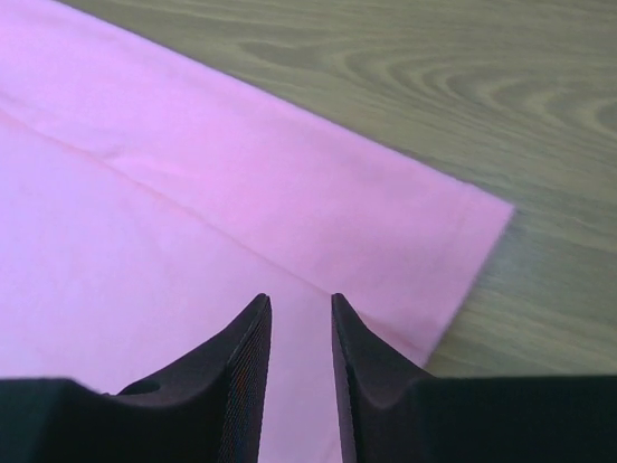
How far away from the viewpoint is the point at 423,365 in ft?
0.673

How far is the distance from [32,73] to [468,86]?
247 millimetres

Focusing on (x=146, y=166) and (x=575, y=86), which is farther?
(x=146, y=166)

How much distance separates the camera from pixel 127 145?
0.249m

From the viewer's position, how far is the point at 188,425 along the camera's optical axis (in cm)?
5.7

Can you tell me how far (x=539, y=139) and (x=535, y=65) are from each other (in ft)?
0.113

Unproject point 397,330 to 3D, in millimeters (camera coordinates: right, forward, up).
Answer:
(43, 209, -47)

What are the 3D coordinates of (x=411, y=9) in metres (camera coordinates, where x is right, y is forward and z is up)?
(0.051, 0.217, 0.108)

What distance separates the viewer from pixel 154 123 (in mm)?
245

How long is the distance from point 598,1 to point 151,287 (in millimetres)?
258

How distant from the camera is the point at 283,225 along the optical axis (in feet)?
0.740

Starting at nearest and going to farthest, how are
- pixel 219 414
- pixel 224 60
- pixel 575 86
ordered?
pixel 219 414 → pixel 575 86 → pixel 224 60

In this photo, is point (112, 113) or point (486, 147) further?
point (112, 113)

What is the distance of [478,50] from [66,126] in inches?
8.97

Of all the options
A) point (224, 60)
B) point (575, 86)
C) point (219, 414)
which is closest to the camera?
point (219, 414)

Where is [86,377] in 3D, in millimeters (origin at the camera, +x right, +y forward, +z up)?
(-126, 248, -83)

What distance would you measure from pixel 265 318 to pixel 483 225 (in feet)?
0.400

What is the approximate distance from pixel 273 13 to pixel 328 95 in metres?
0.054

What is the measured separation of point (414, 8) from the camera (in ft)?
0.713

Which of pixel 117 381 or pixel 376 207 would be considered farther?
pixel 117 381

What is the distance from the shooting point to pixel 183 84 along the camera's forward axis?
0.242 metres

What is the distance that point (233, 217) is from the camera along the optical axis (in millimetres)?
232

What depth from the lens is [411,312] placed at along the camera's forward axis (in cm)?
20.8
